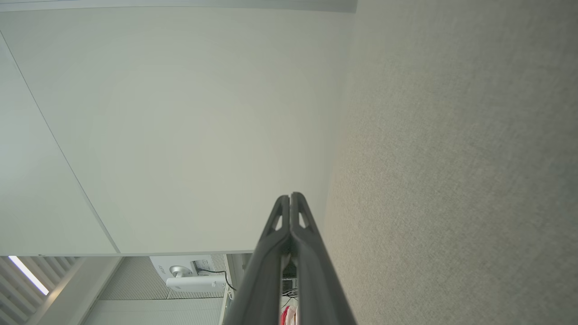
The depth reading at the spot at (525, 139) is 10 cm.
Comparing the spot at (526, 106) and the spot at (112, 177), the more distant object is the spot at (112, 177).
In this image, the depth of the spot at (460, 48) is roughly 13 cm.
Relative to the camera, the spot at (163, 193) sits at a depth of 85 cm.
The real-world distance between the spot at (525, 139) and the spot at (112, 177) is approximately 103 cm.
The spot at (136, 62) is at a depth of 63 cm.
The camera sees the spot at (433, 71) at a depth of 16 cm.
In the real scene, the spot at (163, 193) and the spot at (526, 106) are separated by 97 cm, point to point.
